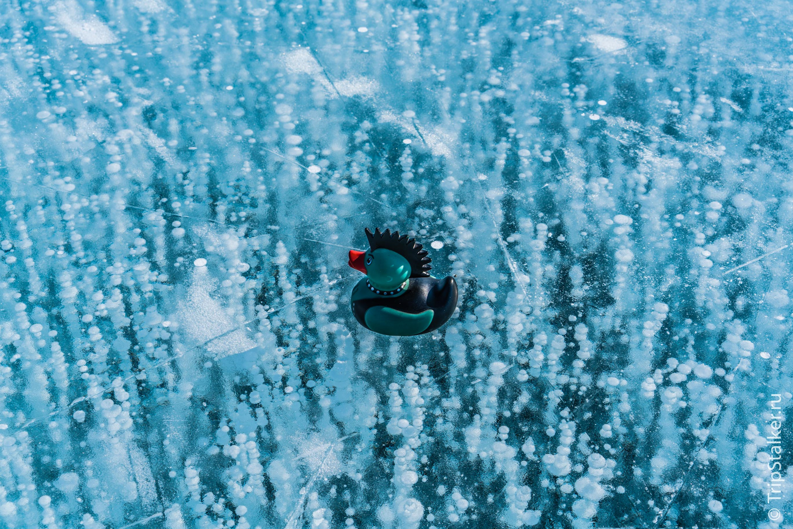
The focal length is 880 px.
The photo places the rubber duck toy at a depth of 723 mm.
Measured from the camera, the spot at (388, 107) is 990 mm away.
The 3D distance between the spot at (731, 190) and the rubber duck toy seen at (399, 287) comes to 389 mm.
